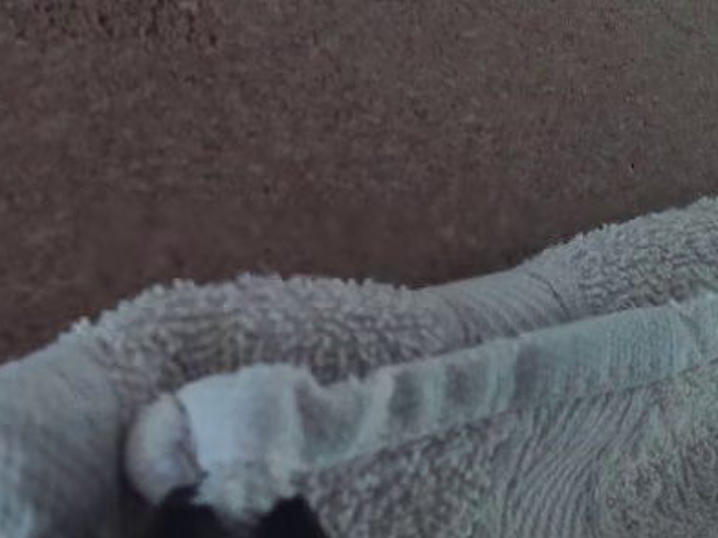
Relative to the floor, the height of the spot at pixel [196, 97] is 0 cm.
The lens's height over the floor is 12 cm.
